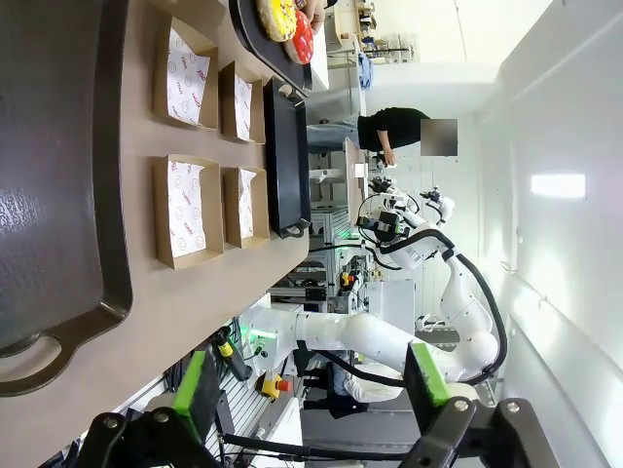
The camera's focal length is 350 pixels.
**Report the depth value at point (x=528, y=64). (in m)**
It's roughly 2.791 metres from the lens.

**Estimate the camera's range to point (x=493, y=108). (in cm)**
It's roughly 399.3 centimetres from the lens.

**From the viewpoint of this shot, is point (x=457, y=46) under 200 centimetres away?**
no

